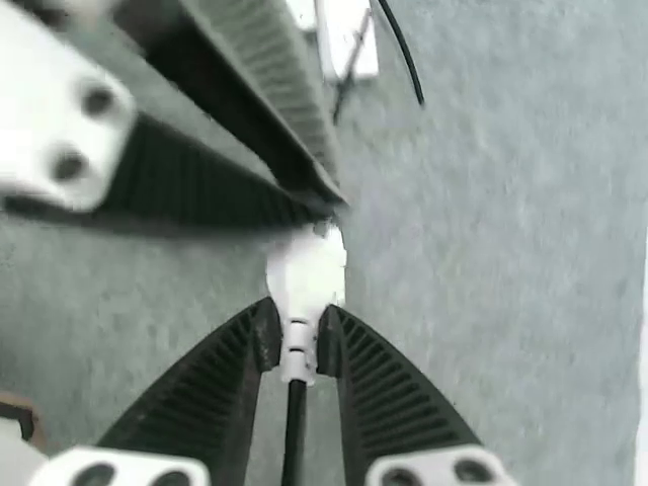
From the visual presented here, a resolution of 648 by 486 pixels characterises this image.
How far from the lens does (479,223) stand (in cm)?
35.9

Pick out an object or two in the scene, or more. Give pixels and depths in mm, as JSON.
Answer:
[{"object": "white two-prong plug", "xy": [304, 272], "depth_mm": 132}]

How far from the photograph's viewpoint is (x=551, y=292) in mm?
393

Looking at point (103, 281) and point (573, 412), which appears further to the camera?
point (573, 412)

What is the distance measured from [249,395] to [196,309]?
7.08 inches

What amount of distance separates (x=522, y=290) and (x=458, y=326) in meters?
0.070

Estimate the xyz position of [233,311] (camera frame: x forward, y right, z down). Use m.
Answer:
(0.286, -0.054, 0.046)

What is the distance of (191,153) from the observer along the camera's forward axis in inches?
3.71

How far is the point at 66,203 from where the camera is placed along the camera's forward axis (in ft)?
0.226

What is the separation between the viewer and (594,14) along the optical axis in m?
0.388

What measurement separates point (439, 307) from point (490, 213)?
0.085m

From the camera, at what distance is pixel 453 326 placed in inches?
13.98

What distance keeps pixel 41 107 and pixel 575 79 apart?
0.423 m

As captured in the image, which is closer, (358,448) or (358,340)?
(358,448)

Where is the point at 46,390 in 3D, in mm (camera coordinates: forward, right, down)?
(246, -146, 81)

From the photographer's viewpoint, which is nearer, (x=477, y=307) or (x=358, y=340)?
(x=358, y=340)

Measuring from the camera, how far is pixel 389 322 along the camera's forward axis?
33.3 centimetres

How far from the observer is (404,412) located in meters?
0.090
